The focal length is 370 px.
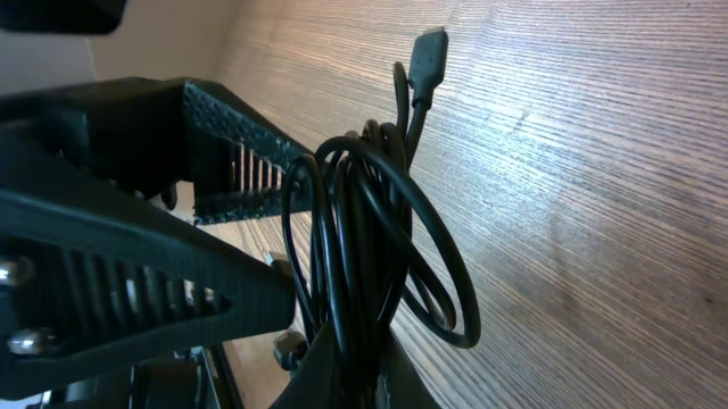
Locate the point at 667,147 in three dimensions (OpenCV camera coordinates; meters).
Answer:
(0.140, -0.026, 0.167)

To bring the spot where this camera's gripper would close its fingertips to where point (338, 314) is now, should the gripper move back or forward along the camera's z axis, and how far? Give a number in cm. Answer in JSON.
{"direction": "back", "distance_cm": 1.7}

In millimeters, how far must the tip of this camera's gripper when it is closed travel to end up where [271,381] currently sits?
303

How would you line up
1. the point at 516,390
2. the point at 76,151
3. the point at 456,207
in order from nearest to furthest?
the point at 76,151 < the point at 516,390 < the point at 456,207

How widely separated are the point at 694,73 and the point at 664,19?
0.034 m

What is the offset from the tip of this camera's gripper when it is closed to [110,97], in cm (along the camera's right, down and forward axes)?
(-8.3, -7.0, 2.7)

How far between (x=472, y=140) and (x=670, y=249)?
123mm

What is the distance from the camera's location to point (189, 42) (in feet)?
2.372

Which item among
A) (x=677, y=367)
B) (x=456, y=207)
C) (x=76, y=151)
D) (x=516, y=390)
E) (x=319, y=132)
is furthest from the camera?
(x=319, y=132)

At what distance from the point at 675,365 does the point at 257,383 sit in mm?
340

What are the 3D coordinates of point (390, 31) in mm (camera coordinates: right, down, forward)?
(28, -160, 343)

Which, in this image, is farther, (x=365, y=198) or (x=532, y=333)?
(x=532, y=333)

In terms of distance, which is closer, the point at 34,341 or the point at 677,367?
the point at 34,341

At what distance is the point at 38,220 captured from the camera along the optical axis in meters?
0.074

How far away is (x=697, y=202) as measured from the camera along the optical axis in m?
0.154

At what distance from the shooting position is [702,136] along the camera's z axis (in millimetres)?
158

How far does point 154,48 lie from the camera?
698 millimetres

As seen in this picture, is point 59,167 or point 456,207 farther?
point 456,207

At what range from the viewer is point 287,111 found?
0.461 meters

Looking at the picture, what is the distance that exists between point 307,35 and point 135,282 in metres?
0.448

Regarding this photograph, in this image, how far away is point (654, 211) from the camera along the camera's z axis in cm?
16.4

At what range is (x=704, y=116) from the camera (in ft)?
0.524

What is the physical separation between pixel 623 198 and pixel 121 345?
20.7 cm

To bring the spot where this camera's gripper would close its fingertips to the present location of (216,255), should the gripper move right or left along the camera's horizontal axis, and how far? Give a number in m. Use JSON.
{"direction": "left", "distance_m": 0.032}

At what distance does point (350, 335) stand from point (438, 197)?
0.623 ft

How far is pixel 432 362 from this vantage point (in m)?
0.229

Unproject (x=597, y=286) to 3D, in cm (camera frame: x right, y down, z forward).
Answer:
(11.2, 4.0, 17.4)
